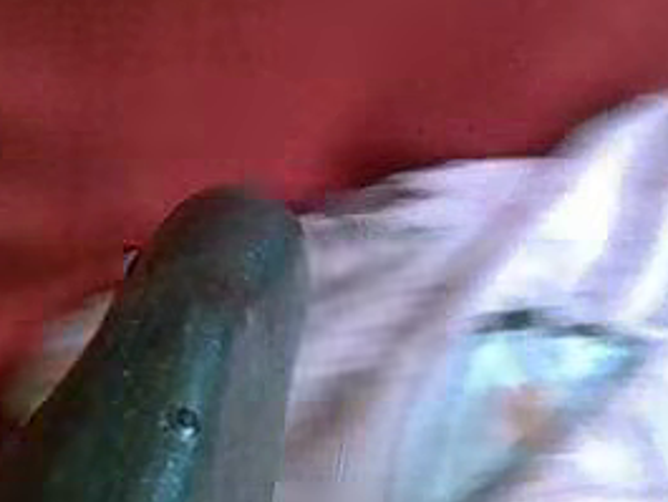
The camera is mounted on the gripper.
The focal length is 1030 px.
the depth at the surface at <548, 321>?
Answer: About 19.7 inches
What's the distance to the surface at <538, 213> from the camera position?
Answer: About 21.7 inches
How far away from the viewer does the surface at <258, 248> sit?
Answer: About 3.7 inches
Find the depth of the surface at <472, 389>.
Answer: About 18.3 inches
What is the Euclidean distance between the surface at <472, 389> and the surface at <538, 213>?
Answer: About 5.1 inches
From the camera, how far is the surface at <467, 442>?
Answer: About 17.9 inches
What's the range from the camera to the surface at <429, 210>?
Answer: About 21.1 inches
